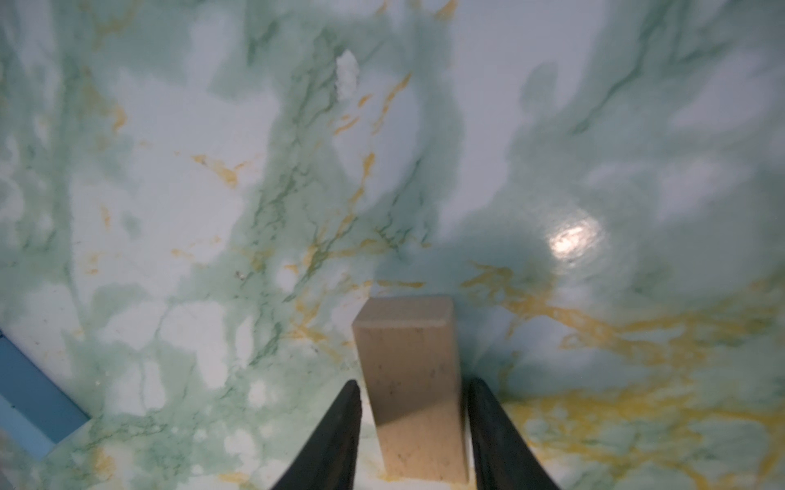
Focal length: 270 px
> To aim at the tan block at (404, 330), where should the TCP go, across and up or down?
left 0.001 metres; up 0.034 metres
> How far does the camera sit from the tan block at (404, 330)?
0.074 metres
